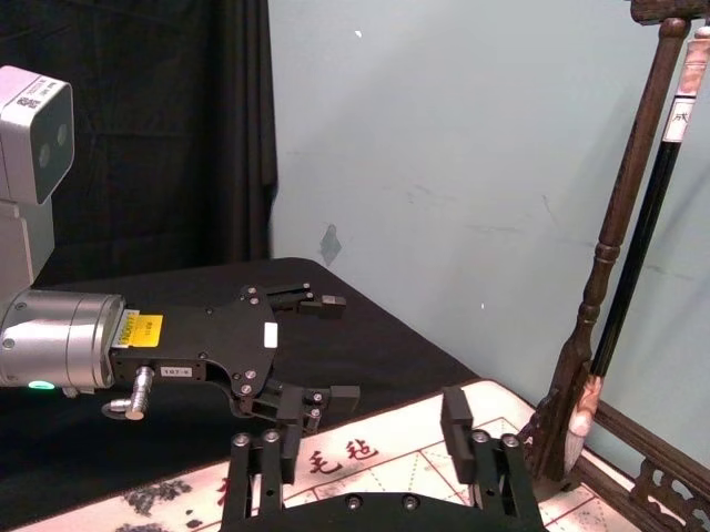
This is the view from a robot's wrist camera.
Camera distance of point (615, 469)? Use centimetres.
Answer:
37.3 cm
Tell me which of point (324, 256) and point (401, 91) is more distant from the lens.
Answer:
point (324, 256)
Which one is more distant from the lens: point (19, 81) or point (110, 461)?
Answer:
point (110, 461)
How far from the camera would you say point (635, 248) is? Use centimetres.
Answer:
23.0 cm
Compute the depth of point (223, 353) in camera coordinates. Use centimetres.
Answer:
26.6 cm
